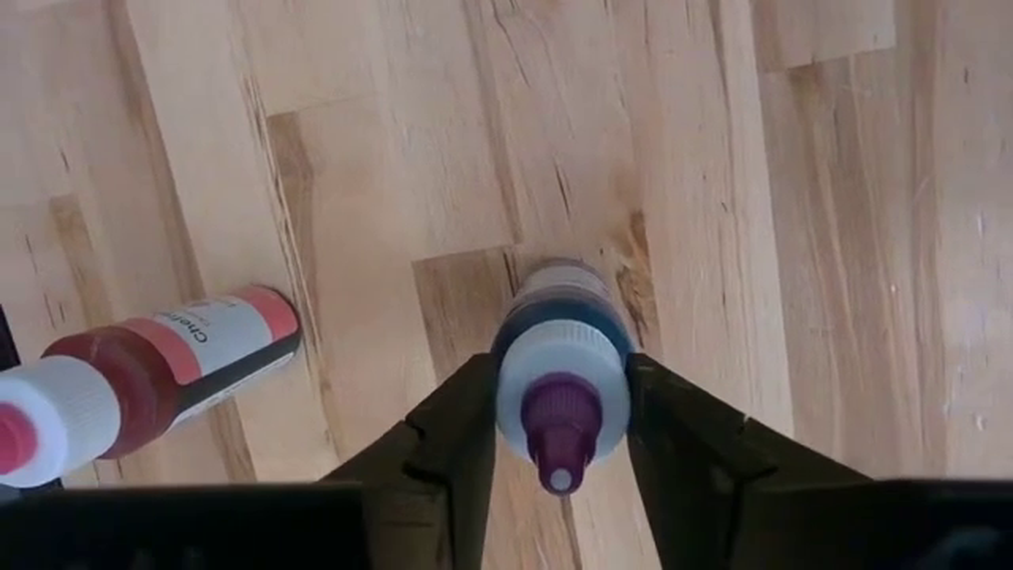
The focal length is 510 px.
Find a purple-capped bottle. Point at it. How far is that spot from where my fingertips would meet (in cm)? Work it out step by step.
Where the fingertips would meet: pixel (564, 374), depth: about 10.9 cm
Purple-capped bottle: pixel (554, 380), depth: about 9.1 cm
Ahead = object depth - fingertip depth = 9.1 - 10.9 = -1.8 cm
Right of the fingertips: about -0.3 cm
Down from the fingertips: about -0.2 cm
Straight-line distance = sqrt(ahead^2 + right^2 + down^2) = sqrt((-1.8)^2 + (-0.3)^2 + (-0.2)^2) = 1.8 cm
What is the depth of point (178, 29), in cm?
18.9
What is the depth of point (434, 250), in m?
0.194
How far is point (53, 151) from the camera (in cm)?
20.2
